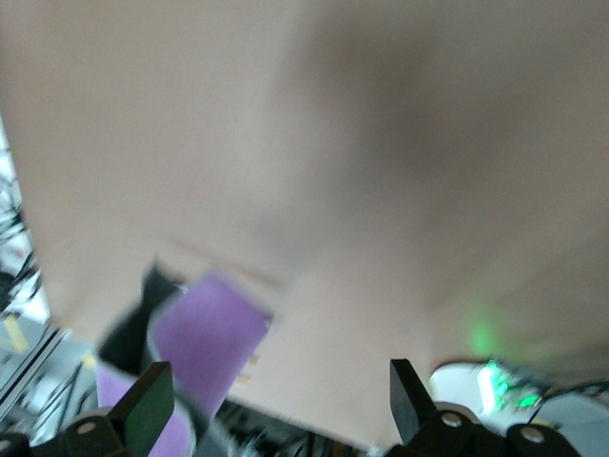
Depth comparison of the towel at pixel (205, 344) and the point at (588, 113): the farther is the point at (588, 113).
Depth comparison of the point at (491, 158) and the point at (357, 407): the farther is the point at (357, 407).
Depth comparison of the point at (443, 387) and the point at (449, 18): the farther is the point at (443, 387).
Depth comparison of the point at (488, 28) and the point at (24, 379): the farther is the point at (24, 379).
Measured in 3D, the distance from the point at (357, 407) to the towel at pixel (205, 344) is 976 mm.
